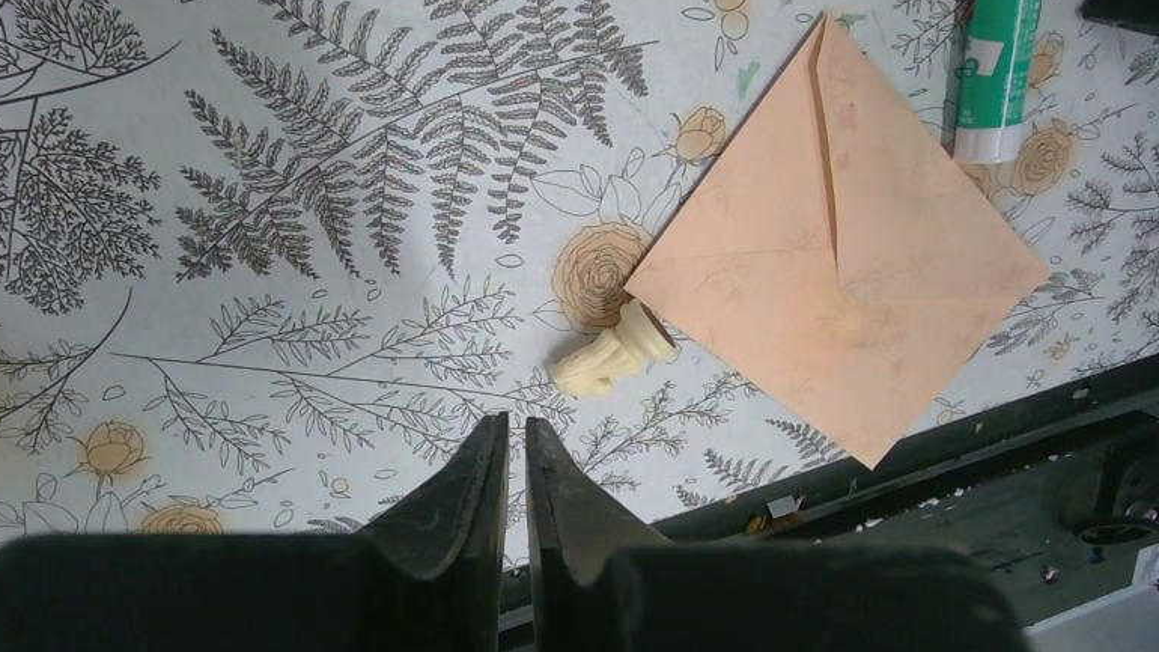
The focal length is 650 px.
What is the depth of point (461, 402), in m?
0.233
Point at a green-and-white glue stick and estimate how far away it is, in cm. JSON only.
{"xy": [988, 127], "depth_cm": 22.6}
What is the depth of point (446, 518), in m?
0.086
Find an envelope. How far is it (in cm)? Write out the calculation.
Position in the image: (837, 265)
Edges: (758, 384), (937, 142)
Apparent size = √((937 - 758)² + (384 - 142)²) = 301 px
True size ≈ 11.1 cm
Depth = focal length · true size / apparent size = 650 · 11.1 / 301 = 24.0 cm
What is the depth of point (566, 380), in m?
0.230
